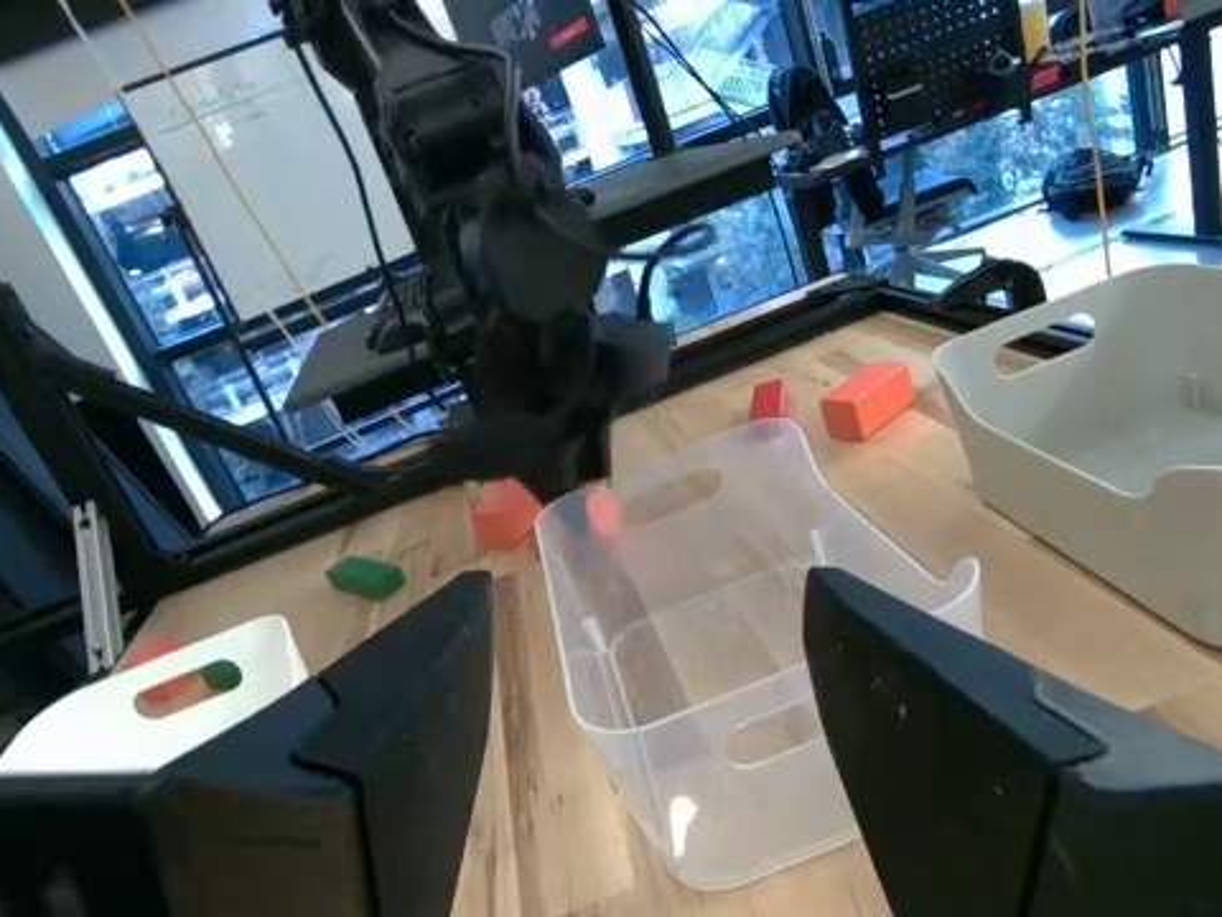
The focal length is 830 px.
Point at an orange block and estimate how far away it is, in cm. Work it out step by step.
Pixel: (874, 396)
Endpoints: (827, 428), (908, 374)
Span in pixels = sqrt((908 - 827)**2 + (428 - 374)**2) = 97 px
Physical span ~ 6.9 cm
Depth = focal length * physical span / span in pixels = 830 * 6.9 / 97 = 59.0 cm
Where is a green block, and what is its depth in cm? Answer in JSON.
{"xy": [365, 576], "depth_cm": 60.1}
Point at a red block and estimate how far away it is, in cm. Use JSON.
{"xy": [772, 385], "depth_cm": 65.1}
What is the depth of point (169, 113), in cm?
311.7
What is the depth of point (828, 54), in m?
2.71
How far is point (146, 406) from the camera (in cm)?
69.2
